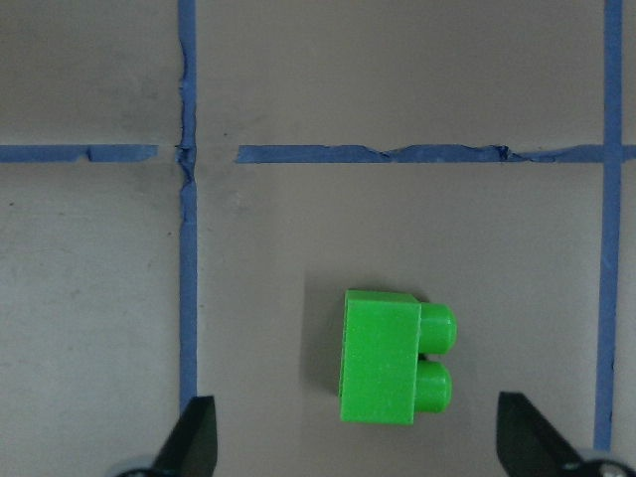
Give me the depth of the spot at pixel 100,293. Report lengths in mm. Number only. 267
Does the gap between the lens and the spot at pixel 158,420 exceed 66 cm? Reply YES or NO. NO
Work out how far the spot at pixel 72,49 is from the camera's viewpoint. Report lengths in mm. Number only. 260
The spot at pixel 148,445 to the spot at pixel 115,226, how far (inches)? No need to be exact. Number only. 5
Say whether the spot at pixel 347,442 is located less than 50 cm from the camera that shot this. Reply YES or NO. YES
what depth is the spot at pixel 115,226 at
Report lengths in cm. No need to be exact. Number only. 26
